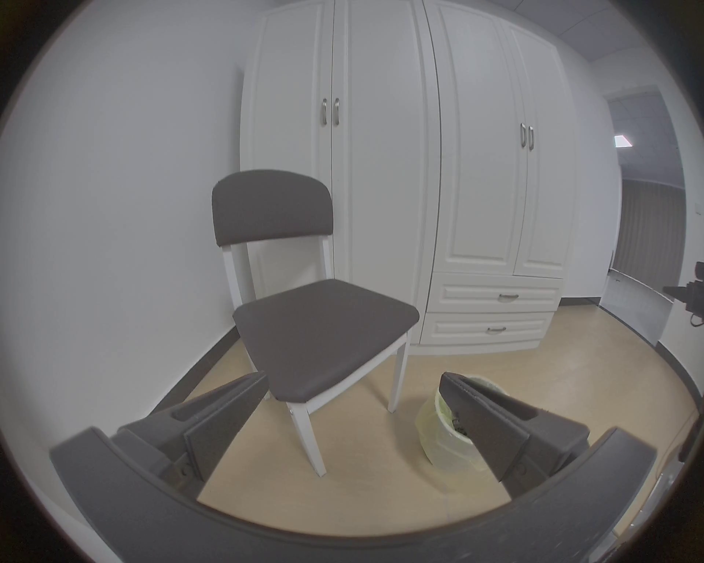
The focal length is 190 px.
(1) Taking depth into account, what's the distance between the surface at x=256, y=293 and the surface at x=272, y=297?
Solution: 0.390m
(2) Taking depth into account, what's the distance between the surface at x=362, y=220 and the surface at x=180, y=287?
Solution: 0.792m
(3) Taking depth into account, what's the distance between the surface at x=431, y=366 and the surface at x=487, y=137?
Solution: 1.016m
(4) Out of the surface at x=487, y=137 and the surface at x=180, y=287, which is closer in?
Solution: the surface at x=487, y=137
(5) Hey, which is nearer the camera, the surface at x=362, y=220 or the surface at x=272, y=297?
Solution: the surface at x=272, y=297
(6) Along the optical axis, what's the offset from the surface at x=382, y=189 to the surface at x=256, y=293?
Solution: 0.210m
